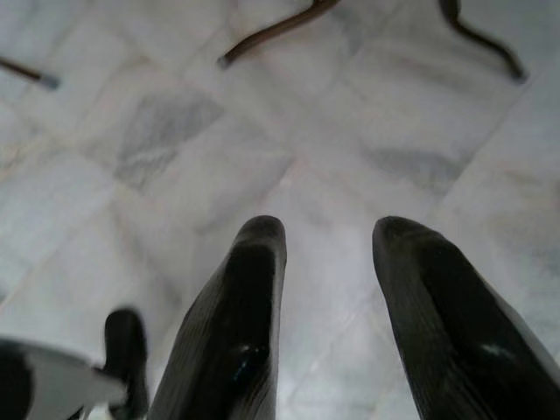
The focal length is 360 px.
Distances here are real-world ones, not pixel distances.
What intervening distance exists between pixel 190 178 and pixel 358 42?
0.50 metres

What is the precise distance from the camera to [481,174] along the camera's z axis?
71.1cm

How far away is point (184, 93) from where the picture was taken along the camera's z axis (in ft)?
2.49

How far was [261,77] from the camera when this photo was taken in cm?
76.8

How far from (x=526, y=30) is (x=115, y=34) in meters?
0.98

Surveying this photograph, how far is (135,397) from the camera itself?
566mm

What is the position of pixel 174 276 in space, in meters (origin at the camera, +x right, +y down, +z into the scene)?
(-0.198, 0.128, 0.654)

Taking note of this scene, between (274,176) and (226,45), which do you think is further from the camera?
(226,45)

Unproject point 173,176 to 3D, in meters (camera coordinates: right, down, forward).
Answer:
(-0.214, -0.063, 0.701)

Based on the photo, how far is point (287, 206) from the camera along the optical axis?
26.77 inches

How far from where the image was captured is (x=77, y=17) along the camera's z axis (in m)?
0.85

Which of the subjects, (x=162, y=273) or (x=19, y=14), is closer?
(x=162, y=273)

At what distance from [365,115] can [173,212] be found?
0.44m

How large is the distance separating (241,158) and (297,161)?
11.1cm

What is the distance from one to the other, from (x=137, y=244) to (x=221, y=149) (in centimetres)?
24.7

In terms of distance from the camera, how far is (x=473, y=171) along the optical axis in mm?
714

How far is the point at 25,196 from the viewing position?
2.287ft

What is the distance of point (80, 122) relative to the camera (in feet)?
2.47

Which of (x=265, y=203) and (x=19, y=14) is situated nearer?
(x=265, y=203)

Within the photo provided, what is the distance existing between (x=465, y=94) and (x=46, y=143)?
92.3 cm

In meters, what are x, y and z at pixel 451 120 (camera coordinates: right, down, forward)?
(0.372, -0.192, 0.768)
